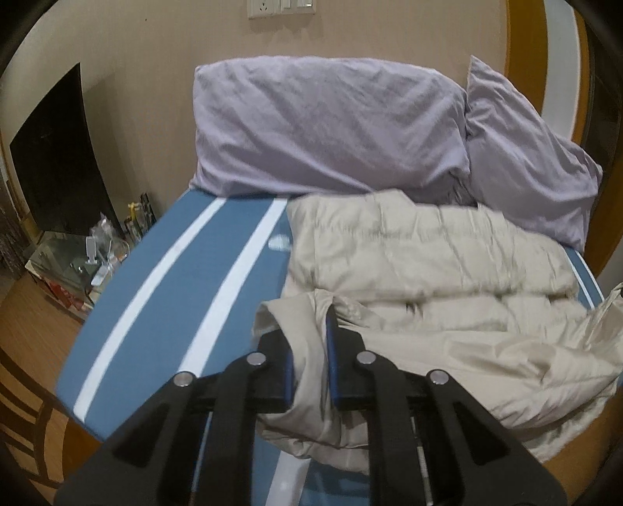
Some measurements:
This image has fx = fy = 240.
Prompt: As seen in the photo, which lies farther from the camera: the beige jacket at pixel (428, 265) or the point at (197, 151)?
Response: The point at (197, 151) is deeper.

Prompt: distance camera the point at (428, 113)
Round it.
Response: It's 39 cm away.

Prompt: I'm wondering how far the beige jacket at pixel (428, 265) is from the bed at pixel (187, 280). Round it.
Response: It's about 32 cm.

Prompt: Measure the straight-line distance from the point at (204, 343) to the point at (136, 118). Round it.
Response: They're about 82 cm apart.

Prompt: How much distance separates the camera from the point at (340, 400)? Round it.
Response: That's 6 cm.

